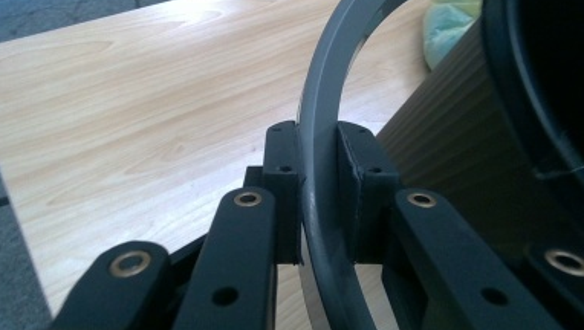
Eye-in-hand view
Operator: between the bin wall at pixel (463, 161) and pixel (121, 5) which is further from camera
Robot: Pixel (121, 5)
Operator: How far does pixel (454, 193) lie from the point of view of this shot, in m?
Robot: 0.205 m
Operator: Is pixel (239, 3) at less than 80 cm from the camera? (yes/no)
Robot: Yes
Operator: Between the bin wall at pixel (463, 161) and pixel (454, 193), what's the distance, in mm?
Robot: 22 mm
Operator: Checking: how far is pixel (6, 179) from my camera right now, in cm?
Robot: 33.3 cm
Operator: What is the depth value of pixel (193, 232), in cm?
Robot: 35.1 cm
